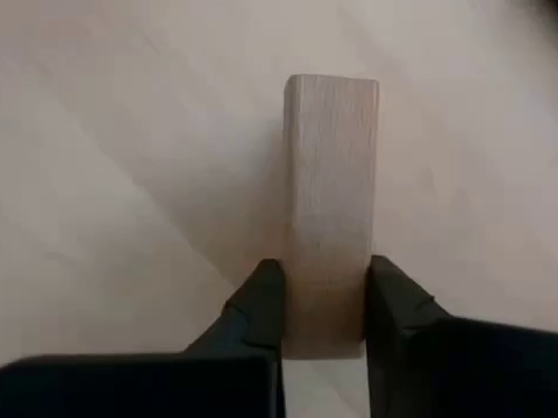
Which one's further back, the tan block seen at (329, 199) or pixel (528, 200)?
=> pixel (528, 200)
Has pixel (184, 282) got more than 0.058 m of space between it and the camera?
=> yes
